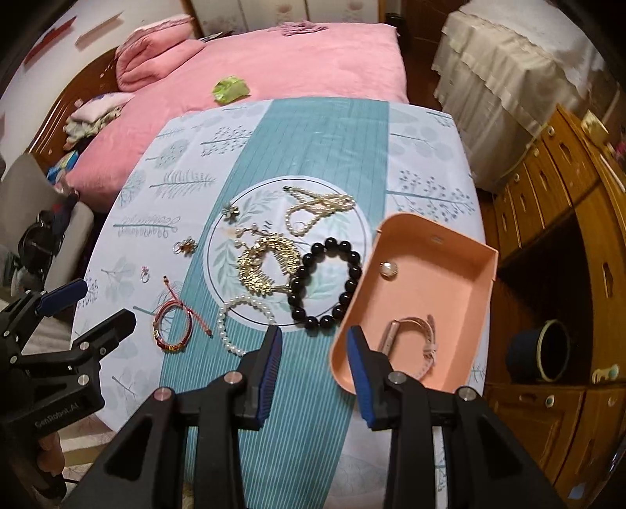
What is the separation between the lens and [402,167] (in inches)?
11.79

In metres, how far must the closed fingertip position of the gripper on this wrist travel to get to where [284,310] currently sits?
0.124

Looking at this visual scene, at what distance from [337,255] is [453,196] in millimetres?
185

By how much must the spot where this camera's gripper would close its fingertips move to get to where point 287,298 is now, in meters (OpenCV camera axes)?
(-0.028, -0.008, 0.114)

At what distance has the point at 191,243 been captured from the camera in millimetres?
292

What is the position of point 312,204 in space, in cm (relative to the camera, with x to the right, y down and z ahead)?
(-0.1, -8.2, 29.1)

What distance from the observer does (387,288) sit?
0.796 feet

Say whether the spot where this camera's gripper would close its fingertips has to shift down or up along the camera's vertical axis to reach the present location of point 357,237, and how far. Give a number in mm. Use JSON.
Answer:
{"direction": "up", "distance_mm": 74}

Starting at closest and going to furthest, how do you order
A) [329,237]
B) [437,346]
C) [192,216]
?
[437,346], [329,237], [192,216]

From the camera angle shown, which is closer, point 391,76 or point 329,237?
point 329,237

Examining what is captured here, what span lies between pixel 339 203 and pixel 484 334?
23.3 cm

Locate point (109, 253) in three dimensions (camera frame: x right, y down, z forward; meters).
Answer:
(-0.367, -0.030, 0.314)

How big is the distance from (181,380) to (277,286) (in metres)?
0.165

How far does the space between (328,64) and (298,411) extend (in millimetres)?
1046

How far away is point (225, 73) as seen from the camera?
0.773 meters

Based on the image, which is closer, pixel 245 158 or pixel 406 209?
pixel 406 209

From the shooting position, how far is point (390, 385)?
2.80 inches

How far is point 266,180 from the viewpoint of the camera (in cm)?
31.5

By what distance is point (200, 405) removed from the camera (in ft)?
0.208

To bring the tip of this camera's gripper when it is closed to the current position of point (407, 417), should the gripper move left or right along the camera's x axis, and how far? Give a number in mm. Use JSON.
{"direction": "right", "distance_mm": 26}

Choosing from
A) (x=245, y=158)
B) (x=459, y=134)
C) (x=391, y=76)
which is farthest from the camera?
(x=459, y=134)

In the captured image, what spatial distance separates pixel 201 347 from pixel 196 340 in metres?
0.011

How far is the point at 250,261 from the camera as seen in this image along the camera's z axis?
268mm

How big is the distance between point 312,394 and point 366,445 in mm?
80

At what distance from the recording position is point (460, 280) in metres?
0.235

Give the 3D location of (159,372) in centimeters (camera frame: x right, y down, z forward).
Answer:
(-19.4, 12.9, 23.6)

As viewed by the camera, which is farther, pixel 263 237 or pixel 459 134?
pixel 459 134
